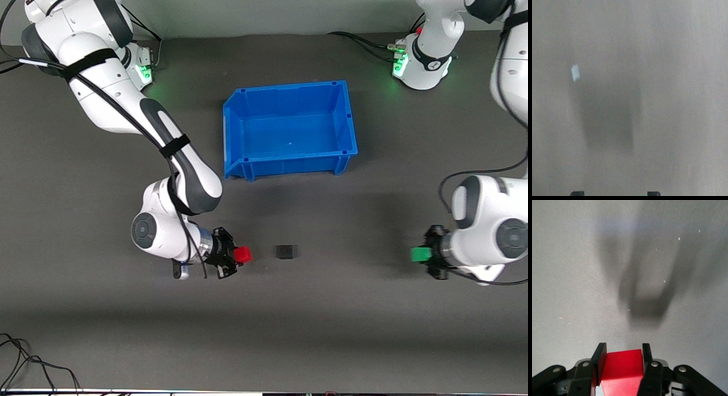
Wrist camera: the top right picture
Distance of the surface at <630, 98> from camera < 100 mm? nope
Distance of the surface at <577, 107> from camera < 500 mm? yep
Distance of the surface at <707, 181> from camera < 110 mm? nope
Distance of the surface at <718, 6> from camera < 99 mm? nope
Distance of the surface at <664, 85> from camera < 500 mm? yep
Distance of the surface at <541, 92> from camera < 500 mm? yep
